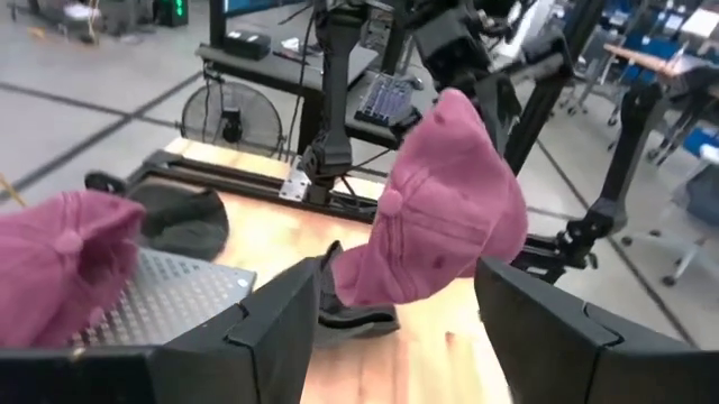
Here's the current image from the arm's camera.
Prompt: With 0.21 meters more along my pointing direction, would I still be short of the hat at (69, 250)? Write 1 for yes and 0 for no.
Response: 0

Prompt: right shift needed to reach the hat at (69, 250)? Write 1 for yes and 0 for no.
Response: 0

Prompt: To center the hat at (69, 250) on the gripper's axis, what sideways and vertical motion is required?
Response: 0.246 meters to the left; 0.077 meters down

